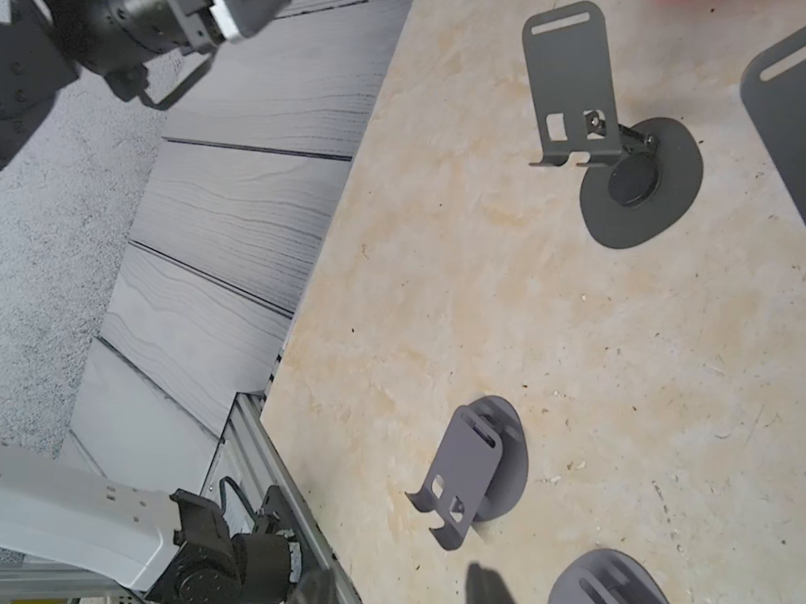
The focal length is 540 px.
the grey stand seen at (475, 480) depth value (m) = 0.379
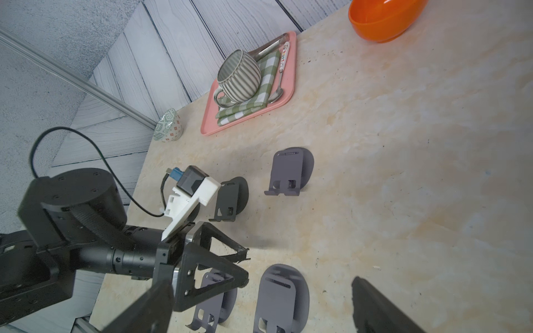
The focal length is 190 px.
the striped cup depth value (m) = 0.407
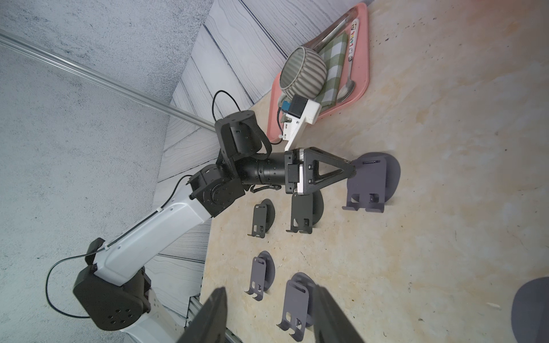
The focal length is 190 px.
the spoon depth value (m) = 0.381
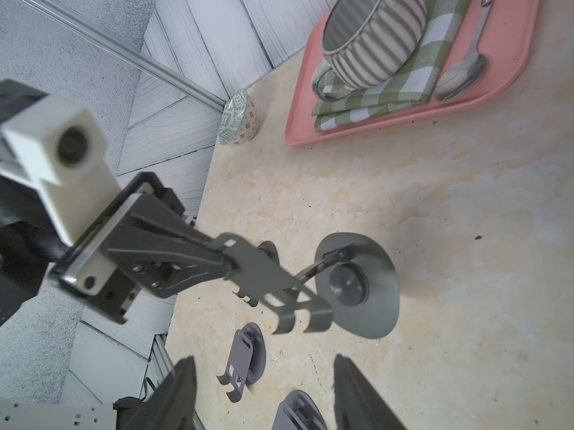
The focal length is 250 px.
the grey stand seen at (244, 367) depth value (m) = 0.377
